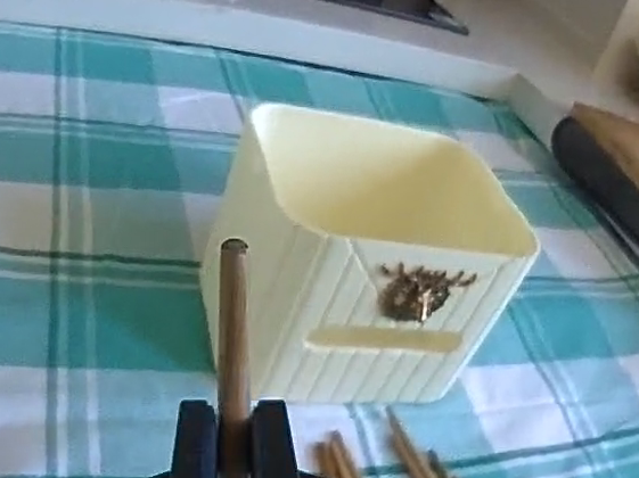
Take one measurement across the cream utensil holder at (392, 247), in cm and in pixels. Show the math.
Physical span ~ 17.6 cm
Opposite edges: (341, 402), (396, 126)
Span in the image = sqrt((396 - 341)**2 + (402 - 126)**2) = 281 px
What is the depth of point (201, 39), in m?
0.732
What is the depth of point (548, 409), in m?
0.443
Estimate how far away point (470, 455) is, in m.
0.395
